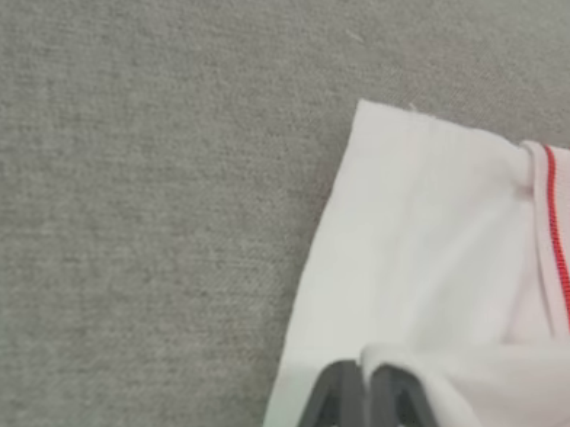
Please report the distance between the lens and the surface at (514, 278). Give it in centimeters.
About 14.9 cm
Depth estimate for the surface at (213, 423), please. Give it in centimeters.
About 11.6 cm
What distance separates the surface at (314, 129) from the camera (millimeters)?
About 170 mm
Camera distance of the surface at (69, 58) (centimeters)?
About 15.4 cm
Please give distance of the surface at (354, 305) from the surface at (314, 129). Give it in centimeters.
About 5.3 cm
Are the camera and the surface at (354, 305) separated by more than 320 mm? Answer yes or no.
No
